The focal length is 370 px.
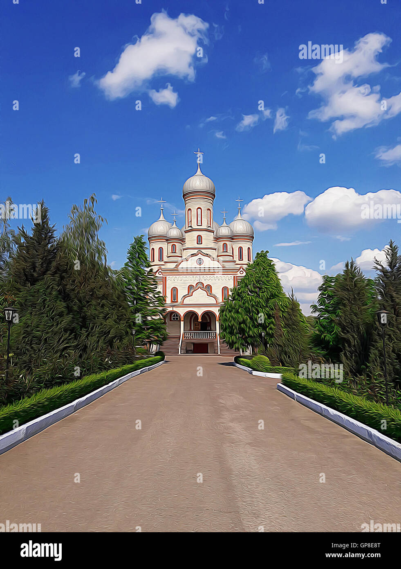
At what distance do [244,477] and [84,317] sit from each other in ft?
35.2

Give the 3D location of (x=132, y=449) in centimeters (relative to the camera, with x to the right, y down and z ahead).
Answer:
(-116, 280, 629)

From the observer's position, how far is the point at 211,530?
11.7ft

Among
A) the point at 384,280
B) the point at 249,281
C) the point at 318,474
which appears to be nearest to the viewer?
the point at 318,474

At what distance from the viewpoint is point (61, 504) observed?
13.6 ft

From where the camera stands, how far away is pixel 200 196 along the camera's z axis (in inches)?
1822

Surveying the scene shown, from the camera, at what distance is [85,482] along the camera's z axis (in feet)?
15.8

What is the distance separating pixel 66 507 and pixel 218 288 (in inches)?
1493

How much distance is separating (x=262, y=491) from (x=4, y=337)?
31.7 feet

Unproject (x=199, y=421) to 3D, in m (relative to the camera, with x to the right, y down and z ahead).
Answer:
(-0.03, 3.07, 8.34)

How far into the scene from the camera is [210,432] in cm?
732

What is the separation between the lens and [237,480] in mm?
4855

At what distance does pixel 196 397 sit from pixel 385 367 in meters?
5.45

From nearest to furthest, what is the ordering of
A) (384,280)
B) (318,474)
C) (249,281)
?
(318,474) < (384,280) < (249,281)

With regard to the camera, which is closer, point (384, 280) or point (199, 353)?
point (384, 280)

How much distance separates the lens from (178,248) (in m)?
50.1

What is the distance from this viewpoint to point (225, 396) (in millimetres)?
11594

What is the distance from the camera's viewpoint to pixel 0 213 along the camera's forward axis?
26.3 meters

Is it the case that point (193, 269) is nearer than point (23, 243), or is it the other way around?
point (23, 243)

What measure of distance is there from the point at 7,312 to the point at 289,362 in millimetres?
12381

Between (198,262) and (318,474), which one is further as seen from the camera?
(198,262)

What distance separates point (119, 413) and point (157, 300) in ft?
64.3
